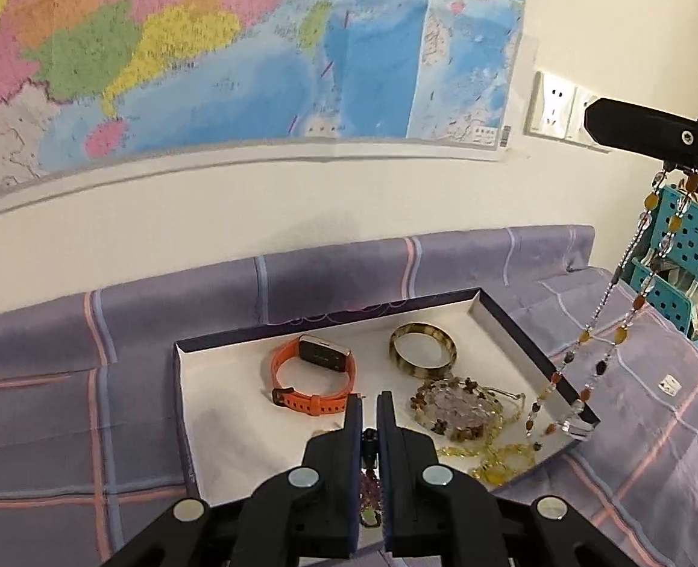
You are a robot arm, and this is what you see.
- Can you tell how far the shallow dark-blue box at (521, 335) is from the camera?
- 32.2 cm
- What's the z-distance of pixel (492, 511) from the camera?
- 6.2 cm
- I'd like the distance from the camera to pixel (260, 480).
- 21.3 cm
